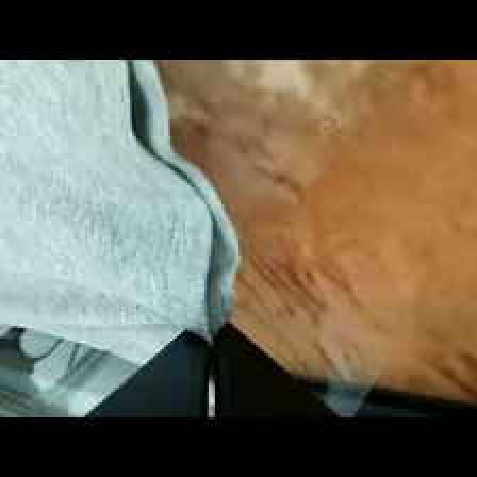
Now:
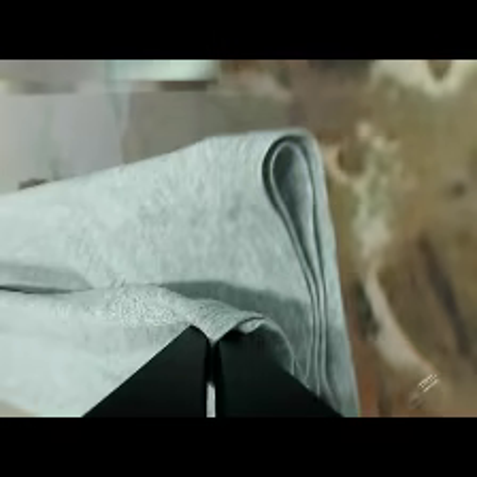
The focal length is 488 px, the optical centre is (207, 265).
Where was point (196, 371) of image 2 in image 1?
on the gripper
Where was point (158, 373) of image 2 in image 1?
on the gripper
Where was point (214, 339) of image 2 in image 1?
moved
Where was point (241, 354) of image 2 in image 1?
on the gripper
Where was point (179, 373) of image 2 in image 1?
on the gripper
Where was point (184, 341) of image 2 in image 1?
on the gripper
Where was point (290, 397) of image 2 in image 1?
on the gripper
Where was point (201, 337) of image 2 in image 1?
on the gripper
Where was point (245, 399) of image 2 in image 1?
on the gripper
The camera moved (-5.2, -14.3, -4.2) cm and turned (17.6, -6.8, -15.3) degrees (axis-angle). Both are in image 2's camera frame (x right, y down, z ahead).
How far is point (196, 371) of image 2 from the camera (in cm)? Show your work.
In image 1: it moves with the camera, so can't triangulate
Estimated depth ≈ 12.0 cm
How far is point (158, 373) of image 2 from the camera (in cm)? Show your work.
In image 1: it moves with the camera, so can't triangulate
Estimated depth ≈ 11.8 cm
